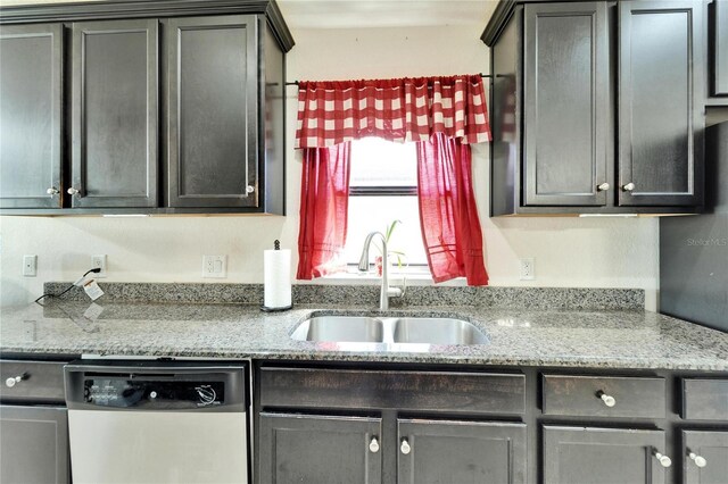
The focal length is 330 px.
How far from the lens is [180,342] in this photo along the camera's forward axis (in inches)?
45.1

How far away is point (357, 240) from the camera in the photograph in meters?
1.88

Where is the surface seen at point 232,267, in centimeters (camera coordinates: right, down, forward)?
(-72, 14, 182)

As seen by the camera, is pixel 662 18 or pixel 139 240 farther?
pixel 139 240

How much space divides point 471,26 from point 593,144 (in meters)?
0.92

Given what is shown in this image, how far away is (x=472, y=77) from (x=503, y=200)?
2.16ft

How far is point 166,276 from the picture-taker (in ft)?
6.05

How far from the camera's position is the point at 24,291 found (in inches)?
71.5

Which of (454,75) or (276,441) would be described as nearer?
(276,441)

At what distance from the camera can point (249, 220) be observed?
182 cm

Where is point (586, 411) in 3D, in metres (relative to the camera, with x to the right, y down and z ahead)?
(0.69, 0.53, 1.03)

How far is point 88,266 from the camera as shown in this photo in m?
1.87

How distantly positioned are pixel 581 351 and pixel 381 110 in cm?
135

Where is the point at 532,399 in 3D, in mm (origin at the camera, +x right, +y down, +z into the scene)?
(536, 499, 1049)

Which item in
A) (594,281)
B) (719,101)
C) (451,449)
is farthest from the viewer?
(594,281)

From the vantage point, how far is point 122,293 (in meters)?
1.83

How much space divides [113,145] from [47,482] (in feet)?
4.27

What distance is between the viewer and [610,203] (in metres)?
1.36

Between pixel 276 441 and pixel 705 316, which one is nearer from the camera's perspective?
pixel 276 441

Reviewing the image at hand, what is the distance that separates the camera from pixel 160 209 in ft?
4.83

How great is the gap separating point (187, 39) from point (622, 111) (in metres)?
1.86

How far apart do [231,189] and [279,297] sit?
1.78ft

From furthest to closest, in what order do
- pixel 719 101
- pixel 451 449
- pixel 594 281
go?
pixel 594 281 > pixel 719 101 > pixel 451 449
